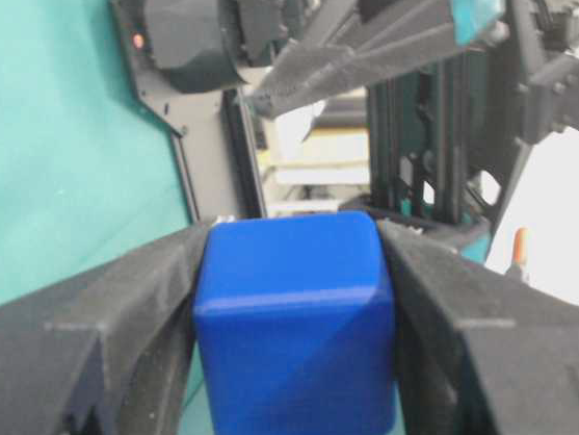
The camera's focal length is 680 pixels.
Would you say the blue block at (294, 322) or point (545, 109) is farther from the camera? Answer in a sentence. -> Of the blue block at (294, 322) and point (545, 109), the one sitting further away is point (545, 109).
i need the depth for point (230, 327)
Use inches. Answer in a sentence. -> Point (230, 327) is at a depth of 5.2 in.
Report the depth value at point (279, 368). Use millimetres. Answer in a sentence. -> Measured from the camera, point (279, 368) is 136 mm away.
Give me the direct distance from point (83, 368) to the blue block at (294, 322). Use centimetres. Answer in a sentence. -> The vector from point (83, 368) to the blue block at (294, 322) has a length of 5.5 cm.
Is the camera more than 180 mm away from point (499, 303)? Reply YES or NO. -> NO
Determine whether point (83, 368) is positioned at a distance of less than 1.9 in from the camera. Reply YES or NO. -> NO
